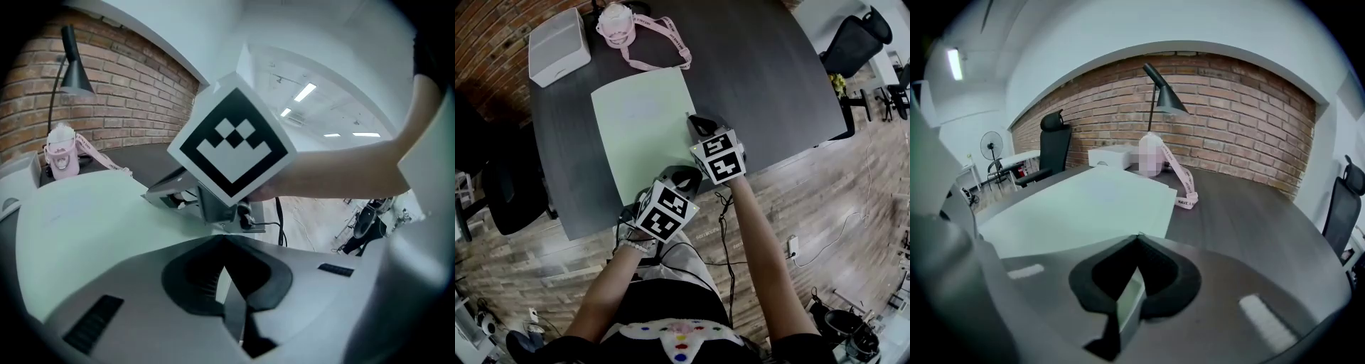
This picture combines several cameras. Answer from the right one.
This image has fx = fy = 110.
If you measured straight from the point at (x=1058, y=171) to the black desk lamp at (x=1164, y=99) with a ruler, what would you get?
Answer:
It's about 92.4 centimeters.
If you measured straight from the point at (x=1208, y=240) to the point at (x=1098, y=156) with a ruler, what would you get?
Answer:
It's about 52.2 centimeters.
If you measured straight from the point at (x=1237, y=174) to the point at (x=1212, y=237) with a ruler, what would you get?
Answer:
It's about 58.0 centimeters.
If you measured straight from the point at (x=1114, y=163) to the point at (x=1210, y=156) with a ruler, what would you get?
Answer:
It's about 53.6 centimeters.
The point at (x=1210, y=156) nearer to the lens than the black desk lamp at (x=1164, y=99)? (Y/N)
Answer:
N
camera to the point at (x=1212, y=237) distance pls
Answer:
Depth: 17.2 centimeters.
